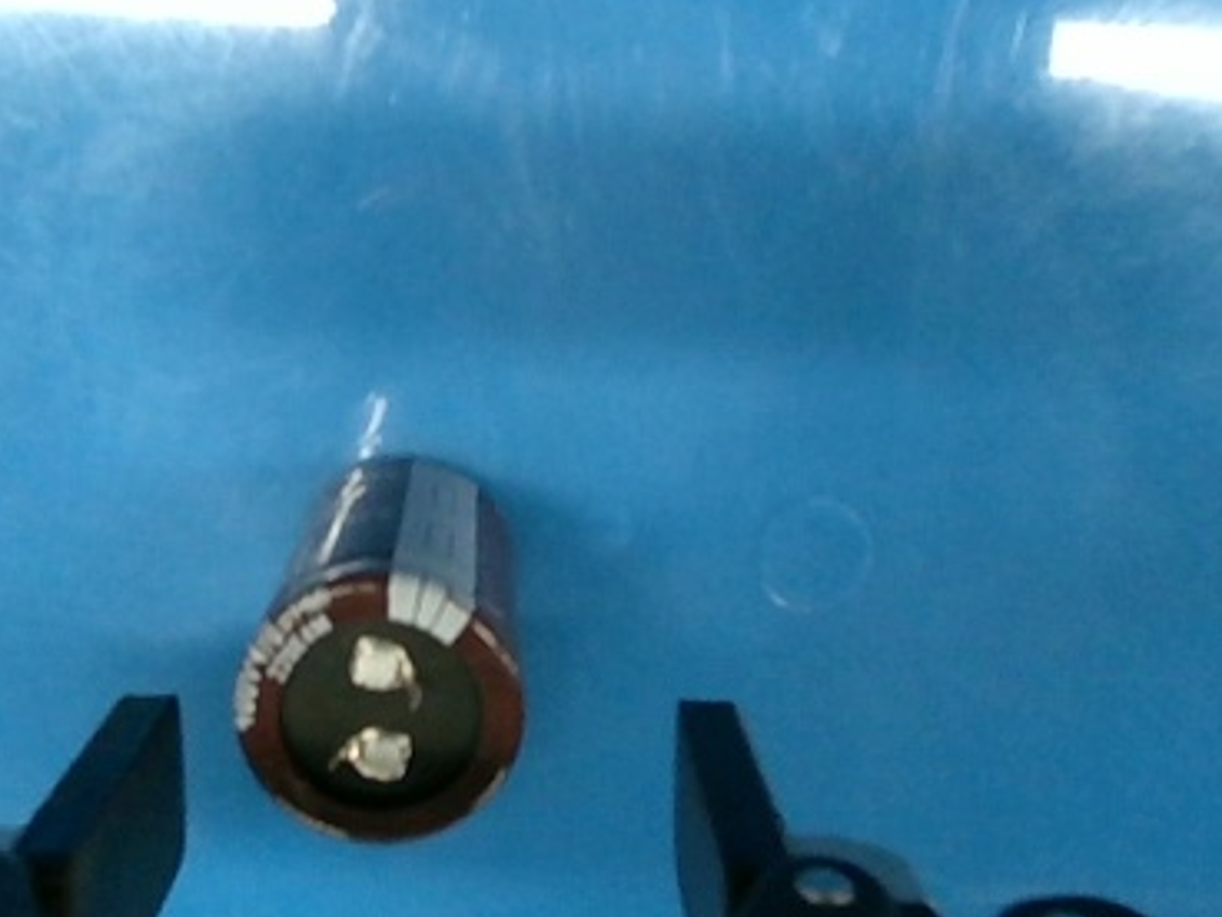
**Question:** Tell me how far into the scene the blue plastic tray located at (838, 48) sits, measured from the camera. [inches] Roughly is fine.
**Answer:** 7 in

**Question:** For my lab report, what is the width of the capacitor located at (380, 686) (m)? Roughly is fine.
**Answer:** 0.03 m

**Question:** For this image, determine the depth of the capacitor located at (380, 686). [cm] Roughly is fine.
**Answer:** 13 cm

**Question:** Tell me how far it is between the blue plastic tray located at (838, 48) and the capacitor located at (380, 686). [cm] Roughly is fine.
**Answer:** 10 cm

